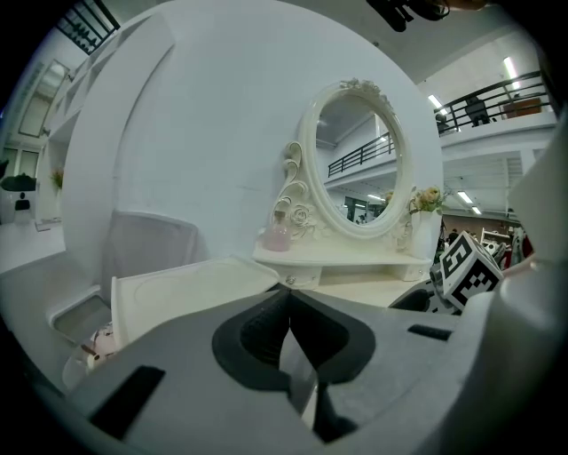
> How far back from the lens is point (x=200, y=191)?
39.4 centimeters
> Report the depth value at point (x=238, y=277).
21.5 centimeters
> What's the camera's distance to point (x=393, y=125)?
43.5 centimeters
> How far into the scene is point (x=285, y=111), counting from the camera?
39.6 centimeters
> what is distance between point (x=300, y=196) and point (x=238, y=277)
29.3 centimeters
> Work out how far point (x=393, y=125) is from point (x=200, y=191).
86.7 centimeters
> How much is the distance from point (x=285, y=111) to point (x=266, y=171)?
24.1 centimeters
